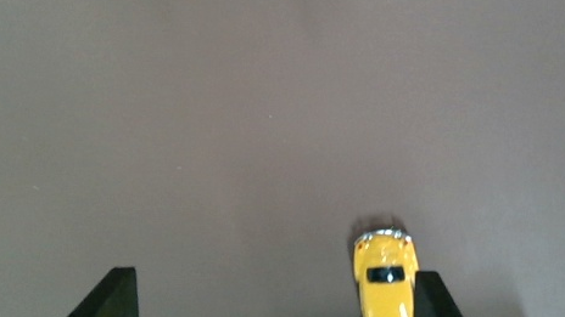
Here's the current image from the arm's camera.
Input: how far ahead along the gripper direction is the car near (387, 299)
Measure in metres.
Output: approx. 0.151 m
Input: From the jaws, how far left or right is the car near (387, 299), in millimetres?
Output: right by 65 mm
